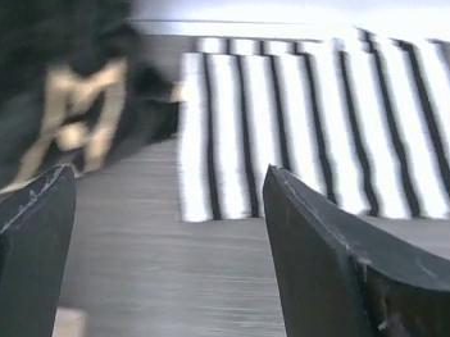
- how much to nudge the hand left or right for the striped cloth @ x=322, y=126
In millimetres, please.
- 154 millimetres right.
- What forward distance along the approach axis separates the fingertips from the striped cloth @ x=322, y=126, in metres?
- 0.245 metres.
